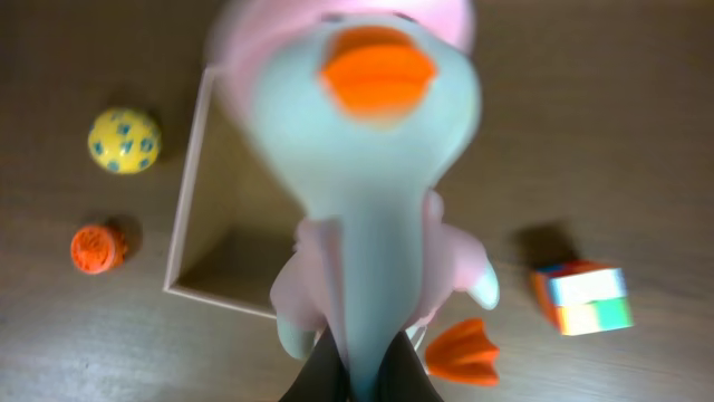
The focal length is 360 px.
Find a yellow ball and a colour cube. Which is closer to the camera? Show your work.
Yellow ball: at (125, 134), depth ~ 35.4 cm
Colour cube: at (581, 292), depth ~ 29.9 cm
Comparison: 29.9 < 35.4
Closer to the camera: colour cube
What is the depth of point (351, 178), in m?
0.087
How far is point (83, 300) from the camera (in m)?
0.418
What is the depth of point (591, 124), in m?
0.350
